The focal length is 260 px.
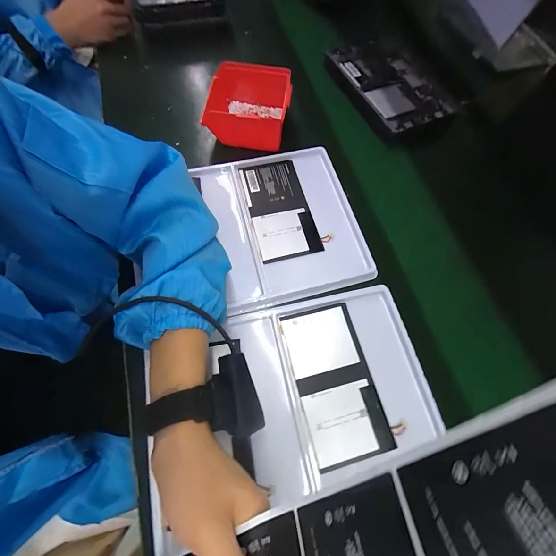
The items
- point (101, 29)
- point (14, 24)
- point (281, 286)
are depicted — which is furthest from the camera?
point (101, 29)

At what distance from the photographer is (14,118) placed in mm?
180

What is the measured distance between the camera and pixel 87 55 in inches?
26.81

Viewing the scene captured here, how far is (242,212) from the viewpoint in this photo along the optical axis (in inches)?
16.03

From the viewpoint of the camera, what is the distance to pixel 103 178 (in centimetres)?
22.1

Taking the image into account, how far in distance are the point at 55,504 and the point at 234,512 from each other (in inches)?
7.34

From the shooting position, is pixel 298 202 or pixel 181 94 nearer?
pixel 298 202

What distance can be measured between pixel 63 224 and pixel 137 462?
25.1cm

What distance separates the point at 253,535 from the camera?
0.176 m

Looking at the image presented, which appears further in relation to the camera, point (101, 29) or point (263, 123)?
point (101, 29)

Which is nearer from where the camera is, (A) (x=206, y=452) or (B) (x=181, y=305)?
(A) (x=206, y=452)

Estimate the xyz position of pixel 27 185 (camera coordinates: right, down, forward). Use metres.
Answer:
(-0.174, -0.064, 0.183)

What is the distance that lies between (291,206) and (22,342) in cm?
34.4

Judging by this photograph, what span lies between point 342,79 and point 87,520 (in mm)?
878

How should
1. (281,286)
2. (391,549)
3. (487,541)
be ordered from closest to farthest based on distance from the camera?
1. (487,541)
2. (391,549)
3. (281,286)

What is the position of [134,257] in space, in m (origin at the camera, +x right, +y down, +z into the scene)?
(-0.173, -0.024, 0.318)

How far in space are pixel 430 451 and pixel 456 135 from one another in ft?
1.907

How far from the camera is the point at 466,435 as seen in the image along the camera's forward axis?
10.3cm

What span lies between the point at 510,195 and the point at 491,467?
2.163ft

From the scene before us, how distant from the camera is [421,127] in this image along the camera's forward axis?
19.45 inches

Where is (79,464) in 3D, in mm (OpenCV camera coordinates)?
(-193, 182, 257)

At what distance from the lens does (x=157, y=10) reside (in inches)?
20.82

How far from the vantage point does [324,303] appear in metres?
0.354
